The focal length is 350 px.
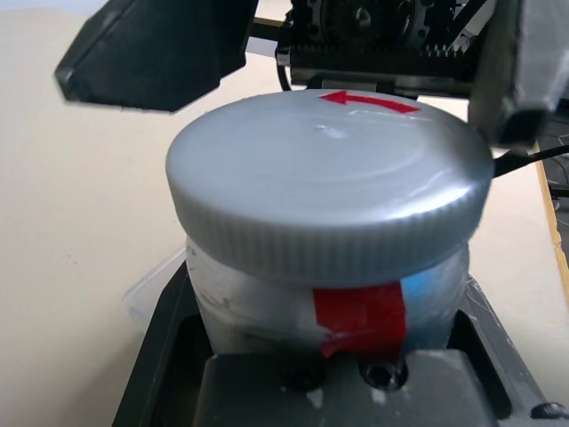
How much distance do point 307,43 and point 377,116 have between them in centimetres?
6.6

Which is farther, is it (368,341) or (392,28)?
(392,28)

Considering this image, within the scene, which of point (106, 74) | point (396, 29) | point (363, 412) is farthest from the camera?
point (396, 29)

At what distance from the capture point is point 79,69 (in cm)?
7.6

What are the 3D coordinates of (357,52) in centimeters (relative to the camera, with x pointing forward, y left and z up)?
(12.5, -2.5, 5.8)

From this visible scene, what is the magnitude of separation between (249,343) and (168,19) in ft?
0.28

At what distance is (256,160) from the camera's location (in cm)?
6.6

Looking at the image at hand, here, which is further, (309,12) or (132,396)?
(309,12)

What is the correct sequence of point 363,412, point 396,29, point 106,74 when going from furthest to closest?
point 396,29, point 106,74, point 363,412

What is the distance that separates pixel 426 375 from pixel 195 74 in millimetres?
99

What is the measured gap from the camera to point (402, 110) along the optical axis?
8.0cm

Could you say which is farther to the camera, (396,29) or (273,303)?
(396,29)

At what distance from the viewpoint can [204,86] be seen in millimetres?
112

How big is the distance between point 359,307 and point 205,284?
30mm

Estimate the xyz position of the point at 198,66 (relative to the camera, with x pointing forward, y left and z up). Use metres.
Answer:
(0.107, 0.027, 0.045)

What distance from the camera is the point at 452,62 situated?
119 millimetres

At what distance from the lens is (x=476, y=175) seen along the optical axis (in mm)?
60

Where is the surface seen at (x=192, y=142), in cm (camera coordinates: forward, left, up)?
(7.2, 1.9, 1.5)

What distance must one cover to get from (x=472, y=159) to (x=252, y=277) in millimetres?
45

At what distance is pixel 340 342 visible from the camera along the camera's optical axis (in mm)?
62

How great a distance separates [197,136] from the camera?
0.242ft

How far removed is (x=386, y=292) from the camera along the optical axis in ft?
0.20
